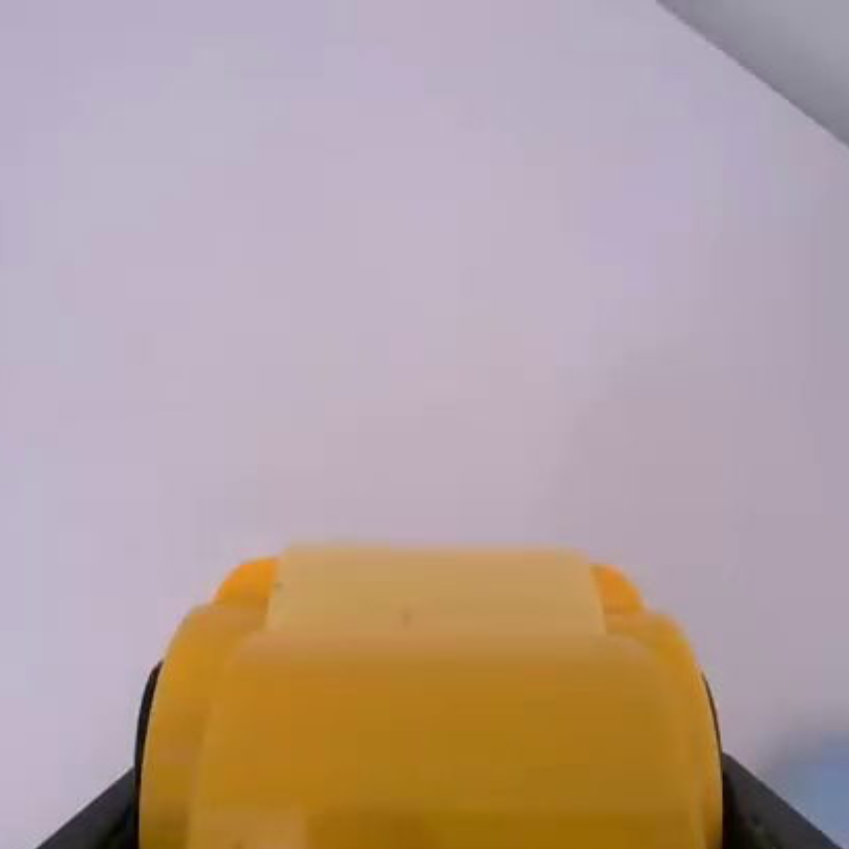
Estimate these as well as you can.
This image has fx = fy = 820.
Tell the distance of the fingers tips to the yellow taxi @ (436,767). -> Looks like 3.2 centimetres.
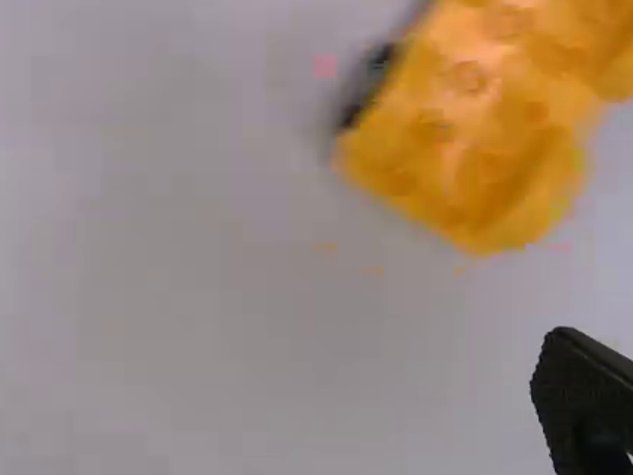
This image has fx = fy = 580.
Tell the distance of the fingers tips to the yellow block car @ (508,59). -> Looks like 10.1 centimetres.
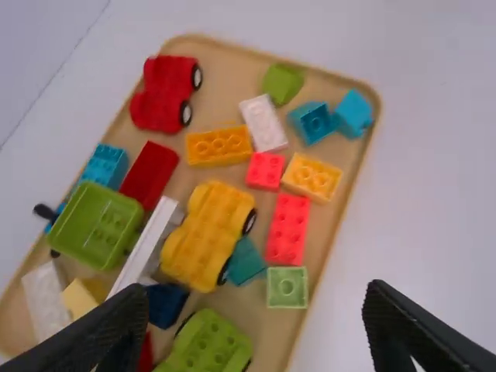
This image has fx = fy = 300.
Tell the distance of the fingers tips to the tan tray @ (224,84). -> Looks like 30.2 centimetres.
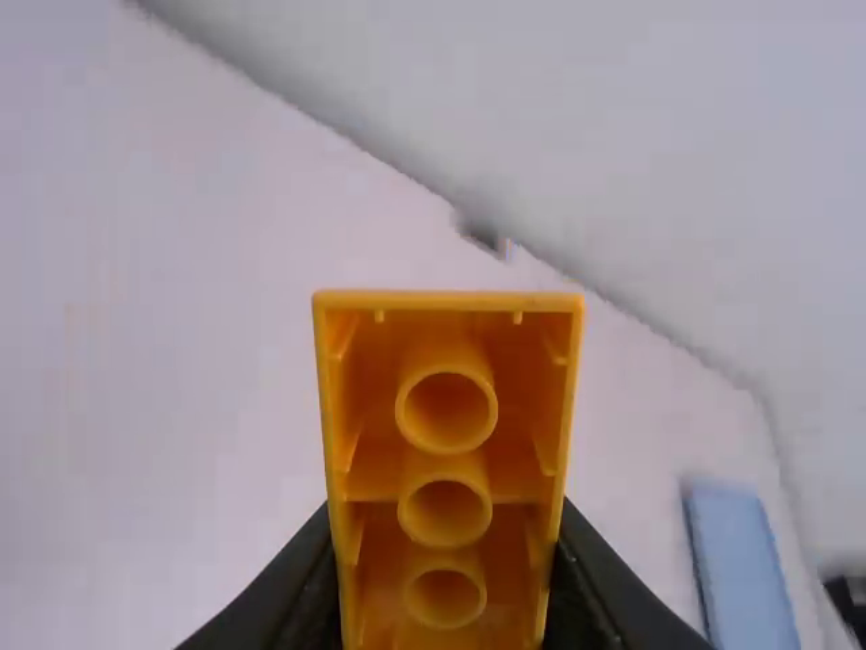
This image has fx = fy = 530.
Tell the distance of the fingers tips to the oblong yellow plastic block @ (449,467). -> Looks like 2.7 centimetres.
